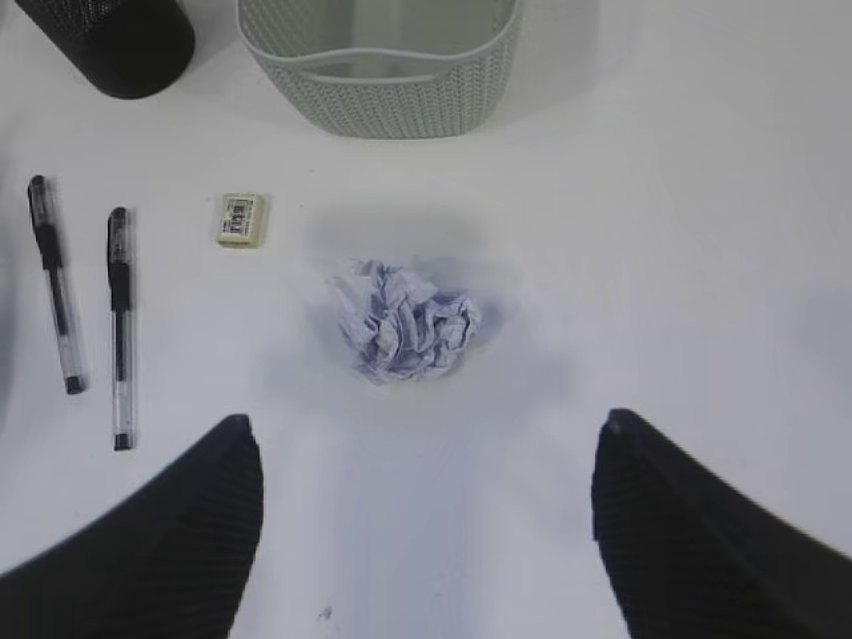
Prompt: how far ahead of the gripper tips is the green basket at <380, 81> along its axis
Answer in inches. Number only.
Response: 9.9

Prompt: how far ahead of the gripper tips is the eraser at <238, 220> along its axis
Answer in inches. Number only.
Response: 11.0

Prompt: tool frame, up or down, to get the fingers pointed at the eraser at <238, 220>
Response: down

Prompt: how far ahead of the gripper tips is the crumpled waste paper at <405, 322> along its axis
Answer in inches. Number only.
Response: 7.6

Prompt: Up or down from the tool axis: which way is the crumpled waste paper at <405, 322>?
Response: down

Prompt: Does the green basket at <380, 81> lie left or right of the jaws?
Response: left

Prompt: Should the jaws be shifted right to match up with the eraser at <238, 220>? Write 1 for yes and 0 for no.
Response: 0

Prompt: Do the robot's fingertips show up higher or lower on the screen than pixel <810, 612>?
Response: higher

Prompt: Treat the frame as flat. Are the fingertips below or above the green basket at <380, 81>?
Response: below

